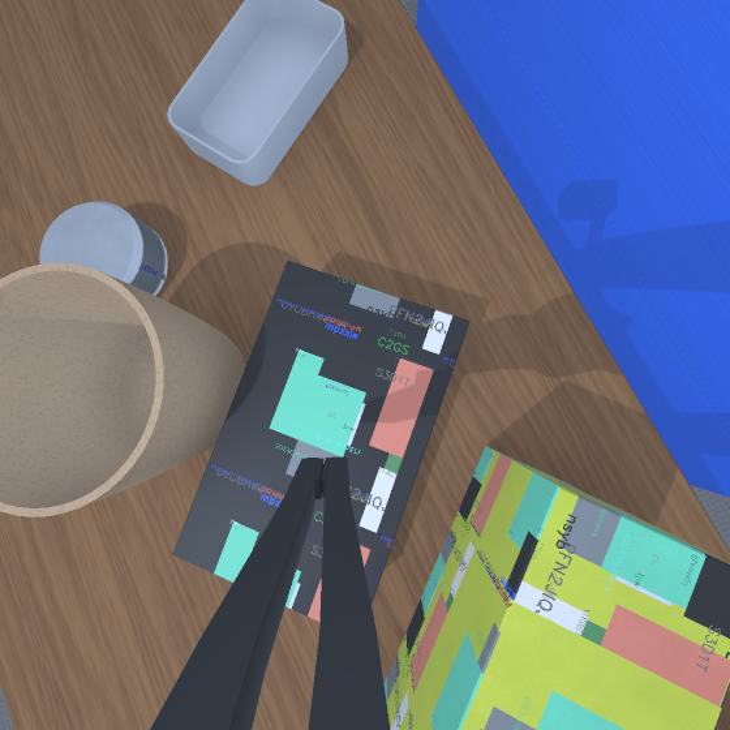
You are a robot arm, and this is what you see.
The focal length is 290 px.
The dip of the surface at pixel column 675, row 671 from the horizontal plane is 0 degrees.
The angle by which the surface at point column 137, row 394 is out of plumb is 90 degrees.
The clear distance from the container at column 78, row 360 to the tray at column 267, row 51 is 125 mm.
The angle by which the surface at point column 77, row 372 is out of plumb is 5 degrees.
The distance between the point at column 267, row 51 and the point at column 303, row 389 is 314 mm.
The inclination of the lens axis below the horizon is 84 degrees.
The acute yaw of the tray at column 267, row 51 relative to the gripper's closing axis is 55 degrees.
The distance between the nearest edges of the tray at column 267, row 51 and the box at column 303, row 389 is 103 mm.
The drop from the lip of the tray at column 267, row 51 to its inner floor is 23 mm.
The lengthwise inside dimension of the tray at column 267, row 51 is 147 mm.
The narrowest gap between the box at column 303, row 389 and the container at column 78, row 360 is 6 mm.
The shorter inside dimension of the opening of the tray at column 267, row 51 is 84 mm.
